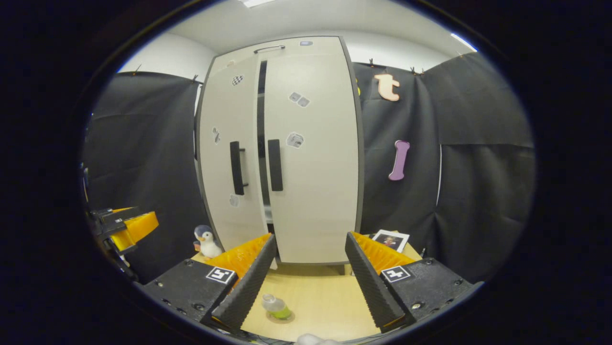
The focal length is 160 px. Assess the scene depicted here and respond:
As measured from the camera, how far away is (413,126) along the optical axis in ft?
2.656

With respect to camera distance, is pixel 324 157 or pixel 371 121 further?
pixel 371 121

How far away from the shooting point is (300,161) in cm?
38.9

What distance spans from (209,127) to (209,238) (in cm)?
56.0

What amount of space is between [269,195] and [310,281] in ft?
1.548

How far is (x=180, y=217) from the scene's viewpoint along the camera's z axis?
32.65 inches

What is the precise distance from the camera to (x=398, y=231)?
3.193 feet

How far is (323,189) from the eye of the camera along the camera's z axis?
0.408 meters

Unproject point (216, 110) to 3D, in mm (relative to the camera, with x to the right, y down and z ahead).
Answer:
(-266, -220, 353)

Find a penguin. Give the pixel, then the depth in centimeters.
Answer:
(206,241), 54.9 centimeters

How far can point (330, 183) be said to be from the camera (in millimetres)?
405

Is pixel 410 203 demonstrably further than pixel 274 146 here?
Yes

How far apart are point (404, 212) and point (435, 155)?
0.530 metres

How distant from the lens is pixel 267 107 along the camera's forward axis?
36.4 cm

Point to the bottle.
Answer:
(277, 307)

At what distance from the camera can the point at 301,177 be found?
0.399 meters

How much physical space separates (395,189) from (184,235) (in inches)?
64.74

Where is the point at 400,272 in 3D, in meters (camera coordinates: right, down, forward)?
(0.054, 0.063, 0.058)

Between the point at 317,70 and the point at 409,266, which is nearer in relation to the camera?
the point at 409,266
